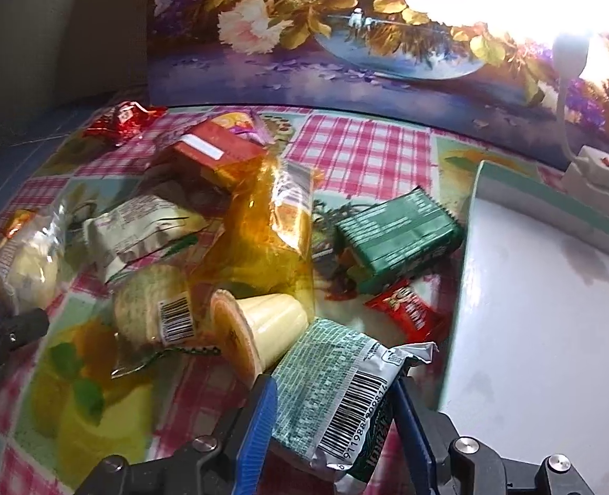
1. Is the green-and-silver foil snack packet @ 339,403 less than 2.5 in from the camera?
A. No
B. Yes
A
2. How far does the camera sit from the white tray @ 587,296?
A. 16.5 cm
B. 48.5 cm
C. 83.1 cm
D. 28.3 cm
A
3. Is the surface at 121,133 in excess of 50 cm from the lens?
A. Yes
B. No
B
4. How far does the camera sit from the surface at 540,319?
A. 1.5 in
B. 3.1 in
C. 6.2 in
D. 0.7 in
C
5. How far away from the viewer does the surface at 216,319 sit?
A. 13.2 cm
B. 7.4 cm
A
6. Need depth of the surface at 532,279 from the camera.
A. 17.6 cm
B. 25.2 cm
A
